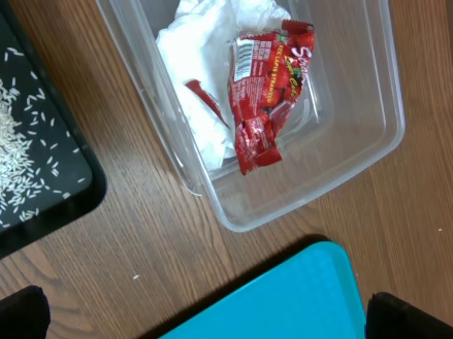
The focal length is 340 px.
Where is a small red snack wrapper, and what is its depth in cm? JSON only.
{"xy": [272, 55], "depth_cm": 26.7}
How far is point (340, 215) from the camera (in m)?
0.42
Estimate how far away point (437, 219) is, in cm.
49.2
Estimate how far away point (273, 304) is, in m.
0.41
